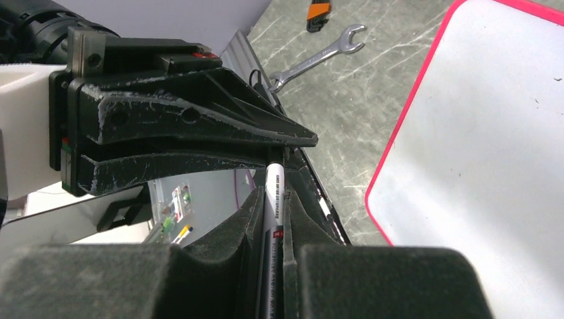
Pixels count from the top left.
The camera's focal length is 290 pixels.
Depth of the spot at x=171, y=158 from the viewer in centimeters? Roughly is fine. Write numbers in words. Answer: Fifteen centimetres.
Depth of the spot at x=487, y=292 from the viewer in centimeters? Roughly is fine. Write numbers in words. Answer: Twenty-five centimetres.
Depth of the spot at x=215, y=22 from the viewer in centimeters? Roughly is fine. Write numbers in words. Answer: Sixty-nine centimetres.
Depth of the spot at x=167, y=56 from the viewer in centimeters? Roughly is fine. Write numbers in words. Answer: Sixteen centimetres.
